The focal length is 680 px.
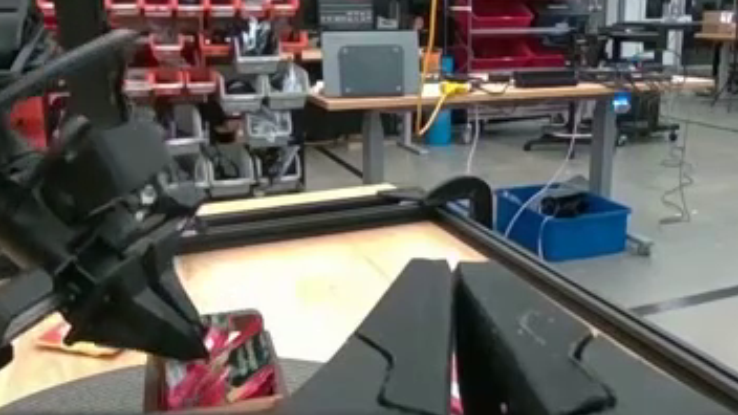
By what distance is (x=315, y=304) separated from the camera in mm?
616

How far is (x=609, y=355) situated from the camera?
0.071 m

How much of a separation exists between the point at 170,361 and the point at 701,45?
5.655m

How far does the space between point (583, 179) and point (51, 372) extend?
3.095 metres

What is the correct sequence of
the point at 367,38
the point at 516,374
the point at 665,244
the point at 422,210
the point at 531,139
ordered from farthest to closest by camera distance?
the point at 531,139
the point at 665,244
the point at 367,38
the point at 422,210
the point at 516,374

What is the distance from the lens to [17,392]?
1.594 feet

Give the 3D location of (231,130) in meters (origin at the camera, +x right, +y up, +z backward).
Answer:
(-0.466, 0.263, -2.316)

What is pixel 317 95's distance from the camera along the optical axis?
228.4 centimetres

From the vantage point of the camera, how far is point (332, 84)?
2.301 m

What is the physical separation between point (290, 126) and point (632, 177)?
7.831 feet

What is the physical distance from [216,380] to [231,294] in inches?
9.23

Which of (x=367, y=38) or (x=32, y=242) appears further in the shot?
(x=367, y=38)

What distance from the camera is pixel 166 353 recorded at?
1.307 feet

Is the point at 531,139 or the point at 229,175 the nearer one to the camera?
the point at 229,175

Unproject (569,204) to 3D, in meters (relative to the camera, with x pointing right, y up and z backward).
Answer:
(0.854, 0.016, -2.883)

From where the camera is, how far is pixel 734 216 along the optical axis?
3186mm

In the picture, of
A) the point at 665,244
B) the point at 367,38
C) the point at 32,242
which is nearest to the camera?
the point at 32,242

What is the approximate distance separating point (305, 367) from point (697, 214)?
3.162 m

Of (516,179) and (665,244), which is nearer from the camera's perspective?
(665,244)

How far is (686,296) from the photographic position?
241.2cm

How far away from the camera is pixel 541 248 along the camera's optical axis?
2.712m

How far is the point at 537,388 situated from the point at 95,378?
495mm

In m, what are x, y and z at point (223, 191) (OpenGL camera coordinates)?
(-0.475, 0.055, -2.241)
